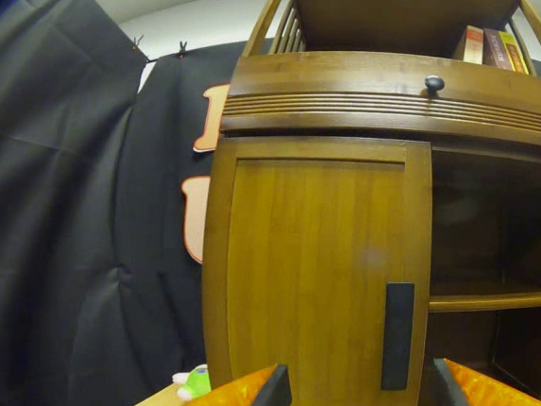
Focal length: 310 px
Question: The wooden shoe cabinet at [407, 103] — depth?
Answer: The distance between the lens and the wooden shoe cabinet at [407, 103] is 13 inches.

Question: How far from the wooden shoe cabinet at [407, 103] is the black vertical handle at [397, 336]?
Answer: Going straight from the black vertical handle at [397, 336] to the wooden shoe cabinet at [407, 103] covers 13 inches.

Question: How far does the black vertical handle at [397, 336] lie from the point of view of this shot?
Answer: The black vertical handle at [397, 336] appears at a camera distance of 10 inches.

Question: Does the spot at pixel [194, 167] sit beyond the 20 inches mark from the camera? (yes/no)
Answer: Yes

Question: How far is it from the spot at pixel [393, 261] over to the green toy at [194, 380]?
Answer: Going straight from the spot at pixel [393, 261] to the green toy at [194, 380] covers 21 inches.

